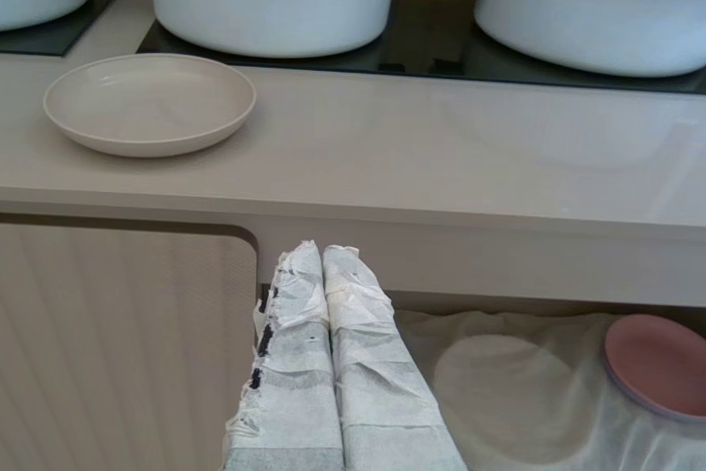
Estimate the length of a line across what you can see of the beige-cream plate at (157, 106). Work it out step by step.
Actual size ≈ 19.3 cm
Edges: (43, 106), (254, 106)
Apparent size = 254 − 43 = 211 px
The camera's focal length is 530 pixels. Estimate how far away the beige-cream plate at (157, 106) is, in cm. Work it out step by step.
Depth = focal length × actual size ÷ apparent size = 530 × 19.3 ÷ 211 = 48.5 cm
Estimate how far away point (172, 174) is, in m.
0.452
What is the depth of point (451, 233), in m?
0.451
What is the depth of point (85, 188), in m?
0.431
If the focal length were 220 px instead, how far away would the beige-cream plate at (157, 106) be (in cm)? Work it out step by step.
Depth = focal length × actual size ÷ apparent size = 220 × 19.3 ÷ 211 = 20.1 cm
